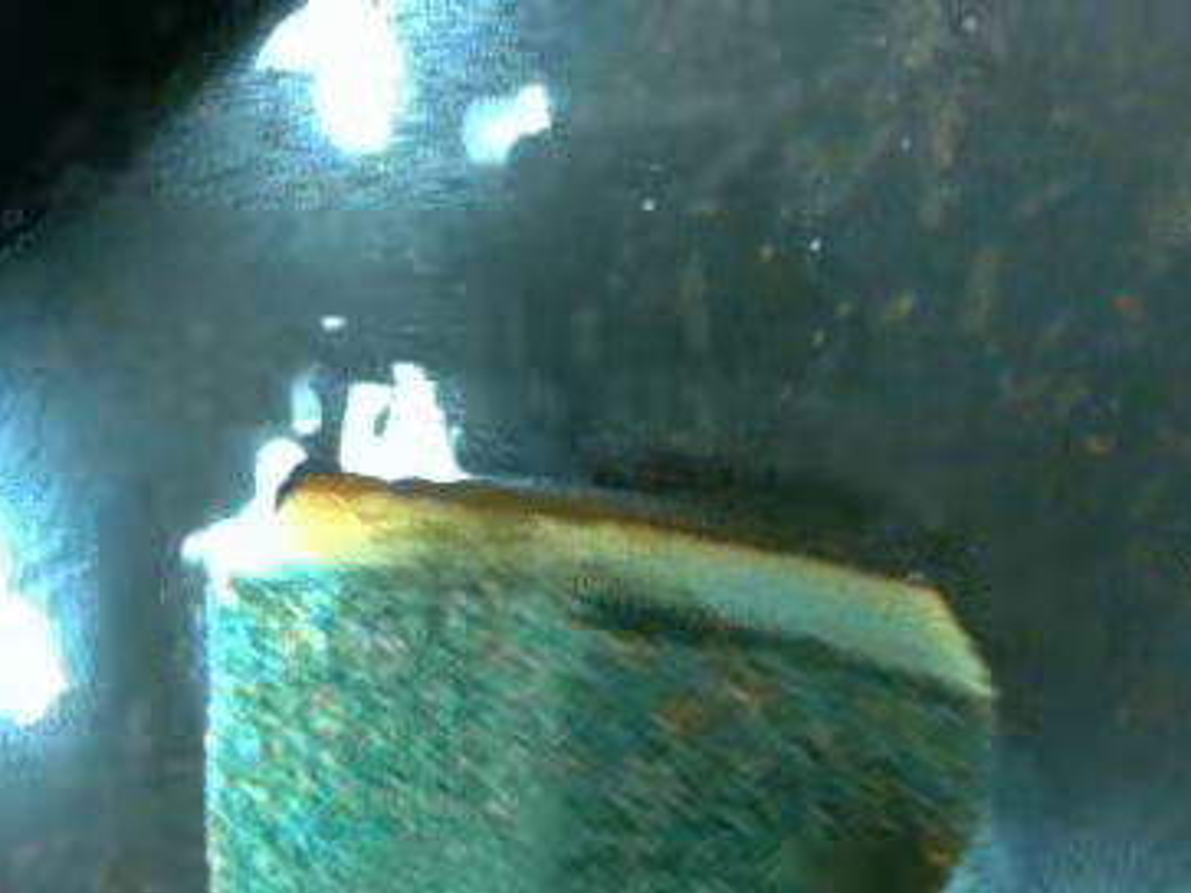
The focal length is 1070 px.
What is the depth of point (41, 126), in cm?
8.6
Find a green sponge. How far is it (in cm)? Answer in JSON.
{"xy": [572, 825], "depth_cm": 7.7}
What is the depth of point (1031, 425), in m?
0.10
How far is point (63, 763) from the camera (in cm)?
10.7
